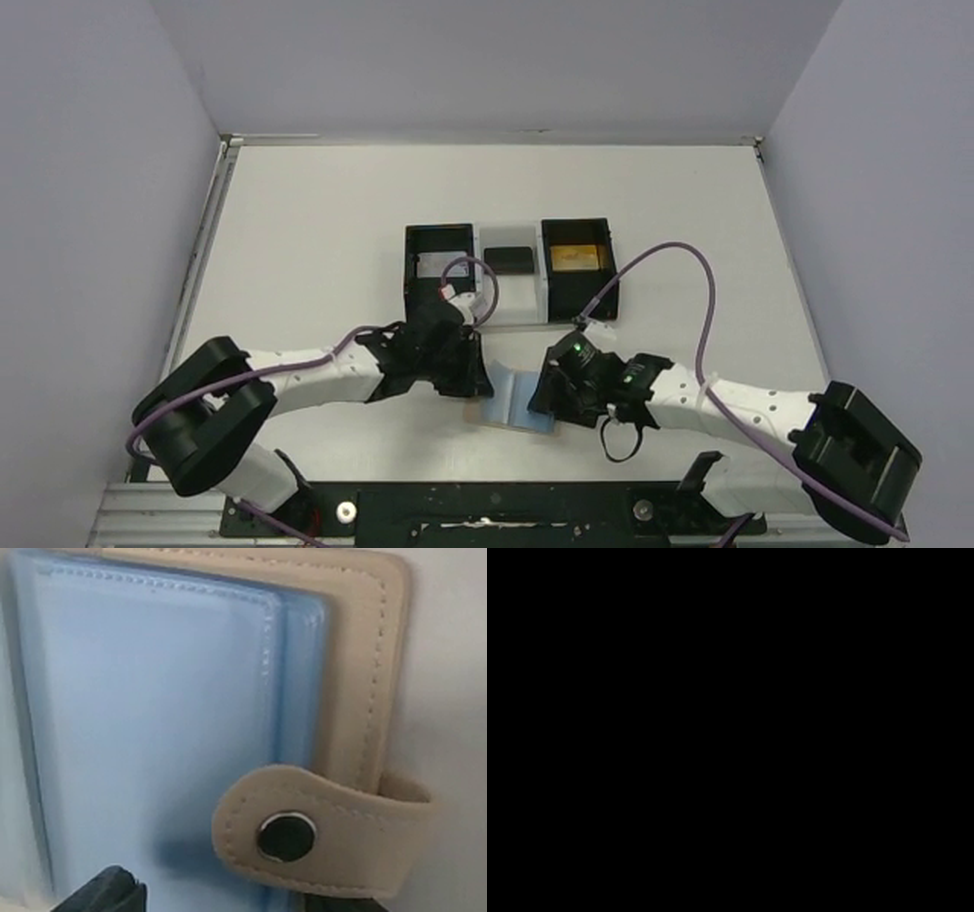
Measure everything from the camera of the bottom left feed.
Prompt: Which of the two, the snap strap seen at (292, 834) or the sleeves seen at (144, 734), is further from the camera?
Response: sleeves

